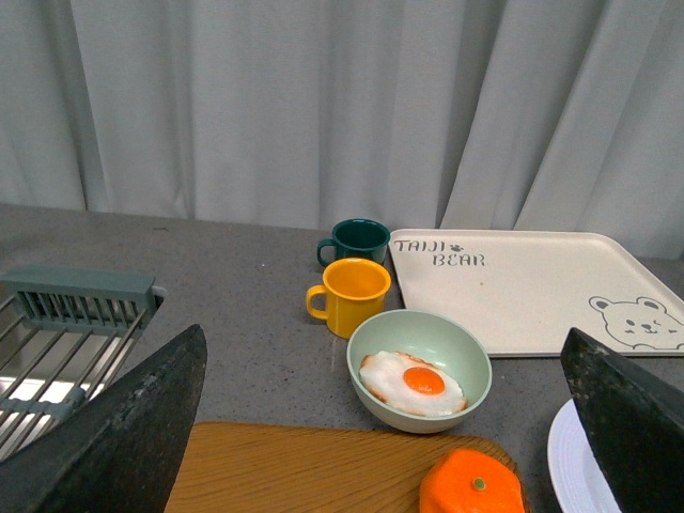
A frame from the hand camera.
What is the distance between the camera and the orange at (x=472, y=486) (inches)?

Around 11.1 inches

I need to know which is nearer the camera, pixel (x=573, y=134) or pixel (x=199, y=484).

Pixel (x=199, y=484)

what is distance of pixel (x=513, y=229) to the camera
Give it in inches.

Around 27.7 inches

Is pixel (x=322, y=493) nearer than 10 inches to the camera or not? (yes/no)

No

